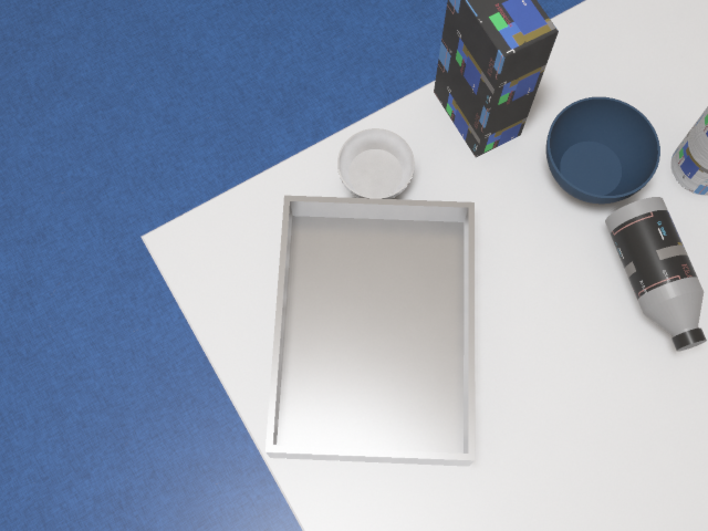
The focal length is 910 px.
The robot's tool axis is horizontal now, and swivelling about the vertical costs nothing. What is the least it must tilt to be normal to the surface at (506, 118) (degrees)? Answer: Approx. 0°
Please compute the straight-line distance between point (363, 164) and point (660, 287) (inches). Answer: Approx. 13.0 in
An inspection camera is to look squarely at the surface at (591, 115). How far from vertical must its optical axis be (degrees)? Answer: Approx. 69°
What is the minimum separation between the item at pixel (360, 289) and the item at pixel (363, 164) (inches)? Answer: Approx. 0.2 in
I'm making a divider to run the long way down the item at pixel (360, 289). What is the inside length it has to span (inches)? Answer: Approx. 9.7 in
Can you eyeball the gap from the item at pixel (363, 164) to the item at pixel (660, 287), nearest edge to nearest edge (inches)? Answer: Approx. 8.0 in
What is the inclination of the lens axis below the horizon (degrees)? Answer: Approx. 71°
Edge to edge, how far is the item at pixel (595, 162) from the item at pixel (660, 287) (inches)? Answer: Approx. 0.4 in
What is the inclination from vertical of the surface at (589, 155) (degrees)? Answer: Approx. 90°
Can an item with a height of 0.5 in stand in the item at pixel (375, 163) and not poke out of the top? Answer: Yes
